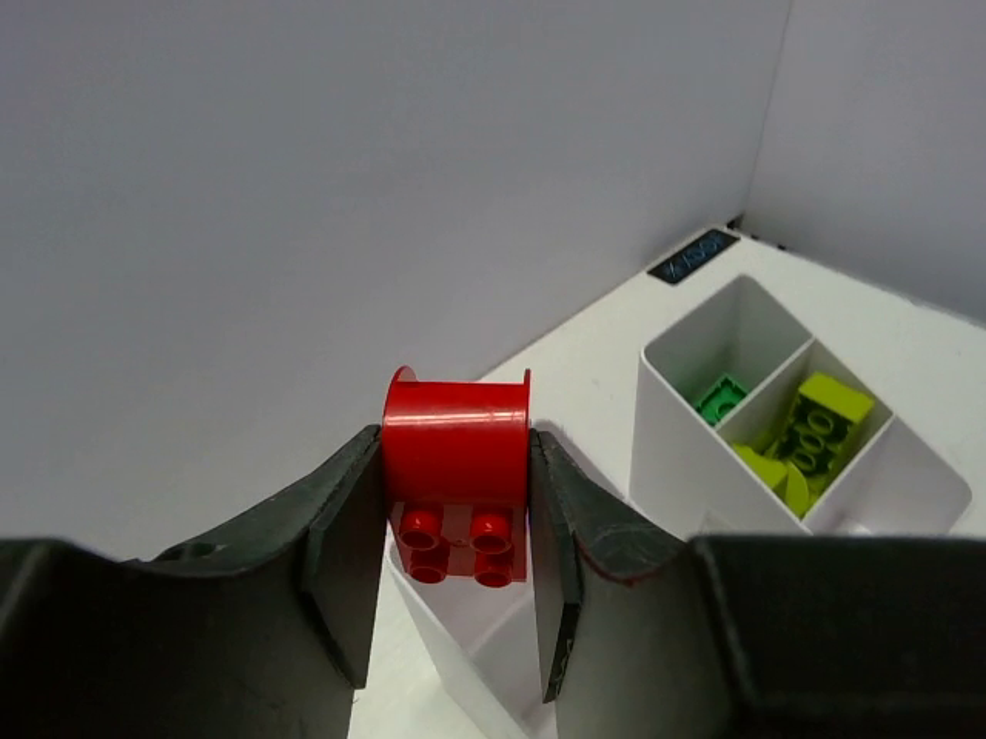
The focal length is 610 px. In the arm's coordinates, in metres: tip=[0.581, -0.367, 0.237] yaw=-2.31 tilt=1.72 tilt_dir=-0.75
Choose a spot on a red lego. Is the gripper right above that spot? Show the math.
Red lego: pixel (453, 438)
Spot straight below the gripper: (459, 443)
Offset right in the picture ≈ 0.001 m
Offset up in the picture ≈ -0.013 m
Picture right, in the arm's axes = (cos(yaw), sin(yaw)) = (cos(-2.31), sin(-2.31)) = (-0.674, -0.739)
Picture up, in the arm's axes = (-sin(yaw), cos(yaw)) = (0.739, -0.674)
Move = offset right × picture right + offset up × picture up = 0.001 × (-0.674, -0.739) + (-0.013) × (0.739, -0.674) = (-0.010, 0.008) m
New position = tip + move = (0.581, -0.367) + (-0.010, 0.008) = (0.571, -0.359) m
Distance to move = √((-0.010)² + 0.008²) = 0.013 m
Lined up (within 0.02 m)? 0.013 < 0.02, so yes
